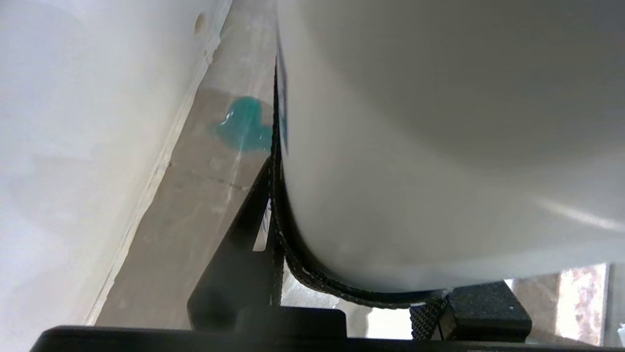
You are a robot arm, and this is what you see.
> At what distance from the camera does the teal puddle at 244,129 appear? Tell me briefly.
In camera coordinates, the teal puddle at 244,129 has a depth of 25.6 centimeters.
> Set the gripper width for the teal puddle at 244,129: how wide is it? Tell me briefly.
The estimated width of the teal puddle at 244,129 is 3.8 centimeters.
